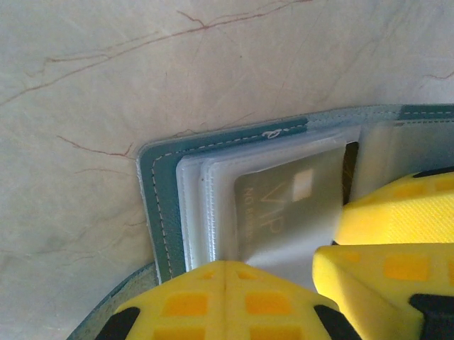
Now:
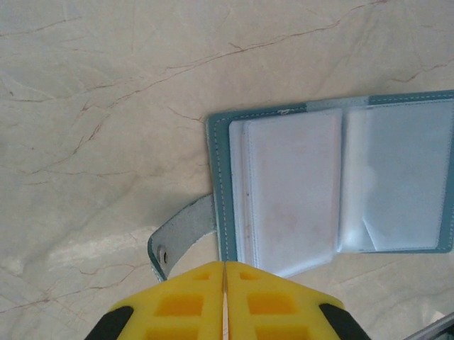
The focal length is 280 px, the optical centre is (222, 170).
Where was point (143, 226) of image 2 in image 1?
[36, 328]
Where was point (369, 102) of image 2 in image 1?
[401, 115]
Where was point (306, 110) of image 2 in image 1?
[307, 128]
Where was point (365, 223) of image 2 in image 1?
hidden
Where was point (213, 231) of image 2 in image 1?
hidden
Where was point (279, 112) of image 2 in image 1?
[264, 135]
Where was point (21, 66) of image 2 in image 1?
out of view
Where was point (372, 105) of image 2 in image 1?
[402, 120]
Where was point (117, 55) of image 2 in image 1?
out of view
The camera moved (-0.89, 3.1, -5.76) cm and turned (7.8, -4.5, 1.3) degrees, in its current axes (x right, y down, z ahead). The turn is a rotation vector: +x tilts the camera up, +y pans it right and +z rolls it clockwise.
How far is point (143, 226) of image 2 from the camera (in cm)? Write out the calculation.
In image 1: (36, 328)
Lens distortion: small
Without the rotation = (36, 328) rotated by (-7.8, 4.5, -1.3) degrees = (55, 377)
Parallax in y = 377 - 226 = 151 px
Pixels from centre = 377 - 170 = 207 px
Depth = (focal length × move down - pixels from centre × move ahead) / parallax = (280 × 3.1 - 207 × (-5.76)) / 151 = (868 - (-1192.32)) / 151 = 2060.32 / 151 = 13.6 cm
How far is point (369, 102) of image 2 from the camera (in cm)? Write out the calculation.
In image 1: (401, 115)
Lens distortion: small
Without the rotation = (401, 115) rotated by (-7.8, 4.5, -1.3) degrees = (429, 147)
Parallax in x = 429 - 369 = 60 px
Pixels from centre = 429 - 222 = 207 px
Depth = (focal length × move right - pixels from centre × move ahead) / parallax = (280 × (-0.89) - 207 × (-5.76)) / 60 = (-249.2 - (-1192.32)) / 60 = 943.12 / 60 = 15.7 cm
